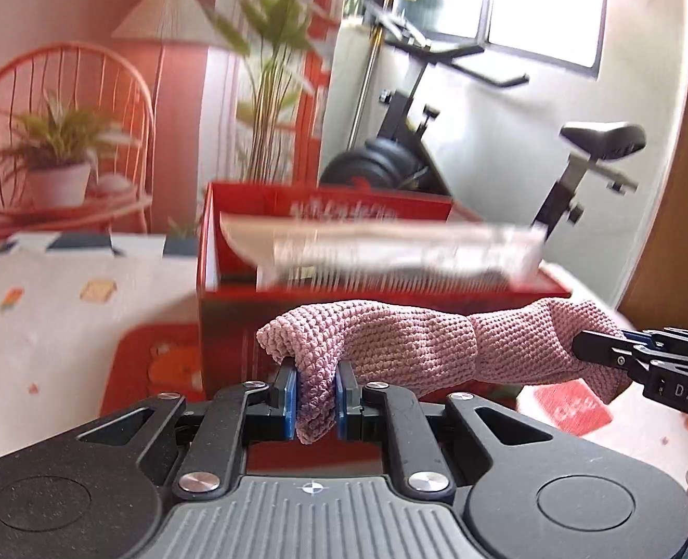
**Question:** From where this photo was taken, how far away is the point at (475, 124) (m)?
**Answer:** Roughly 1.284 m from the viewpoint.

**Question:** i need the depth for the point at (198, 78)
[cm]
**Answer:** The camera is 73.2 cm from the point at (198, 78).

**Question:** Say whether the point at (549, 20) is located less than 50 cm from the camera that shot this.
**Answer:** No.

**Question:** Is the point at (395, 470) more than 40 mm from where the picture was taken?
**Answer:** Yes.

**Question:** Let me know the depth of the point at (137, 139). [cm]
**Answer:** It's 70.5 cm away.

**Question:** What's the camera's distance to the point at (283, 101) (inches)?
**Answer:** It's about 36.3 in away.

